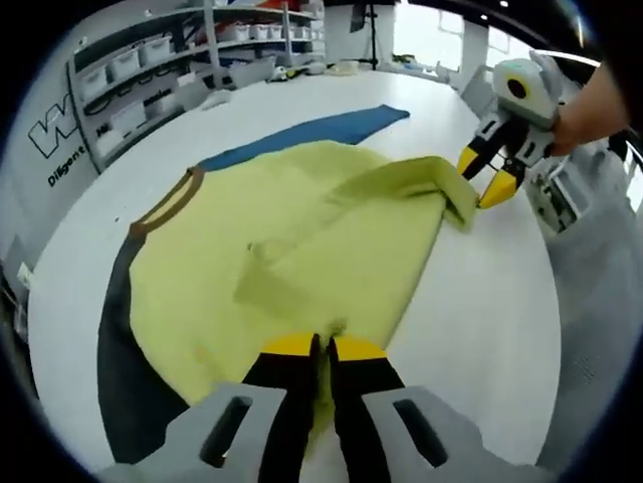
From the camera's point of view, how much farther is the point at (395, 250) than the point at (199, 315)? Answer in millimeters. 38
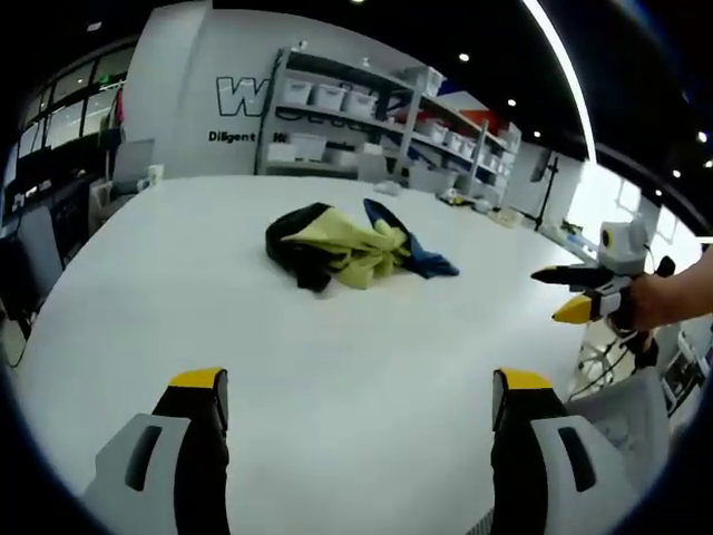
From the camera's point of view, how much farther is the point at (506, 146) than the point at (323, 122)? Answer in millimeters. 1172
